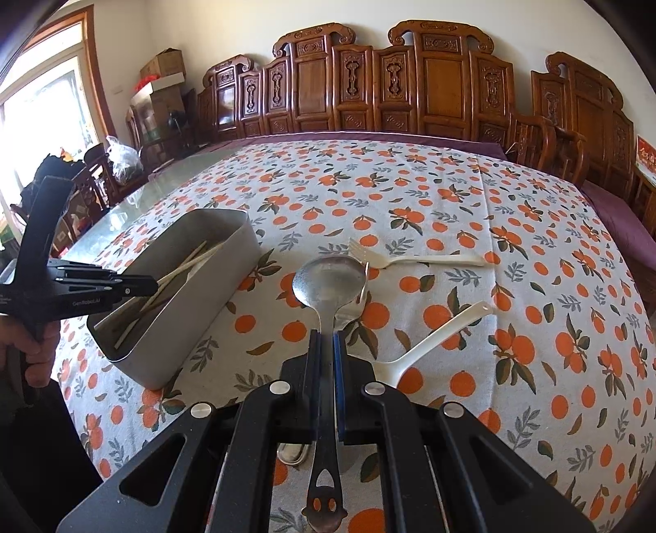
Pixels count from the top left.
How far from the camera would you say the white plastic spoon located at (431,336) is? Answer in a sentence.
The white plastic spoon located at (431,336) lies at roughly 170 millimetres from the camera.
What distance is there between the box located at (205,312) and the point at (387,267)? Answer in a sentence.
distance from the box located at (205,312) to the point at (387,267) is roughly 182 millimetres
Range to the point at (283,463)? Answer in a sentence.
The point at (283,463) appears at a camera distance of 132 millimetres.
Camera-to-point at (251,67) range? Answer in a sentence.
The estimated depth of the point at (251,67) from the camera is 1175 millimetres.
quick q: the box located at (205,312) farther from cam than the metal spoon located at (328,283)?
Yes
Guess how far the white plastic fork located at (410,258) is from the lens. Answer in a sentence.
The estimated depth of the white plastic fork located at (410,258) from the camera is 247 millimetres.
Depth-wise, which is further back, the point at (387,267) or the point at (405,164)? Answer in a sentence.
Between the point at (405,164) and the point at (387,267), the one that lies farther from the camera is the point at (405,164).
